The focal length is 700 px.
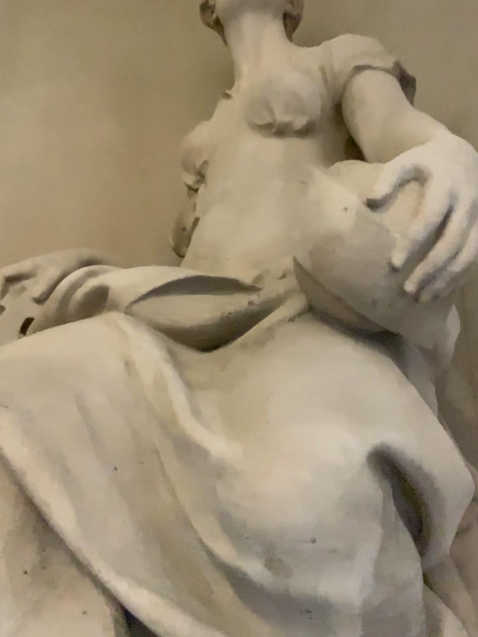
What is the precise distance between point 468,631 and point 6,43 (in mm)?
3000

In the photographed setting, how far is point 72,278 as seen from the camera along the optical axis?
1.71 metres

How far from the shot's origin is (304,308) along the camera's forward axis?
1.48 meters

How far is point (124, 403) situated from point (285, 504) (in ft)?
1.38

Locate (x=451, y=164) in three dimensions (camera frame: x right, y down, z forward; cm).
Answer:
(39, -28, 127)

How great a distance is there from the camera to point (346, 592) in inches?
43.1

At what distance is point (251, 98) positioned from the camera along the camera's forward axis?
85.3 inches

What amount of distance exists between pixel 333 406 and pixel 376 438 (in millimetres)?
84

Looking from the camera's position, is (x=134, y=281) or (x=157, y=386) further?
(x=134, y=281)

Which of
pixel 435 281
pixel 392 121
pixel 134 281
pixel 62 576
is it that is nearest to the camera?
pixel 62 576

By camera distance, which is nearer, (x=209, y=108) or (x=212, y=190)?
(x=212, y=190)

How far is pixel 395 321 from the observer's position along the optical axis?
131 centimetres

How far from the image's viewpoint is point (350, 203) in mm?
1255

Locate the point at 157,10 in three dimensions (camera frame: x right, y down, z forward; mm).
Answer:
(-403, -1517, 3435)

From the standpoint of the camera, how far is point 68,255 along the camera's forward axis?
228 centimetres

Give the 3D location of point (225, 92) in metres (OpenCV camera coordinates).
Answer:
(-0.06, -1.03, 3.19)

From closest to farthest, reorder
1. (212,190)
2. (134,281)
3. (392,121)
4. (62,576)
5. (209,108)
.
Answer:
(62,576), (134,281), (392,121), (212,190), (209,108)

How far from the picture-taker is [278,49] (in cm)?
238

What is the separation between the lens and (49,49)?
128 inches

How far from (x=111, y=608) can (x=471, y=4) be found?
2575 millimetres

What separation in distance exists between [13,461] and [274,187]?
1.15 m

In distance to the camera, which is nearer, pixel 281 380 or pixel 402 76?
pixel 281 380

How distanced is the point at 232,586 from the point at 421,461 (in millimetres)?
379
